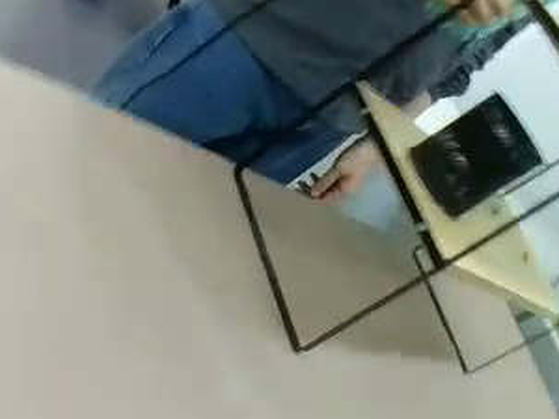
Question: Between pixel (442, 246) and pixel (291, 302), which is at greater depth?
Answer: pixel (291, 302)

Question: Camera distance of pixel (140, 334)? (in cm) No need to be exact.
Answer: 46

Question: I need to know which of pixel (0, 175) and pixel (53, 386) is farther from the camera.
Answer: pixel (0, 175)

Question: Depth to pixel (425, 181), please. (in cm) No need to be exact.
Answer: 60

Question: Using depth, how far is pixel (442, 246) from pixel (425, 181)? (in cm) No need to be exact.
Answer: 8

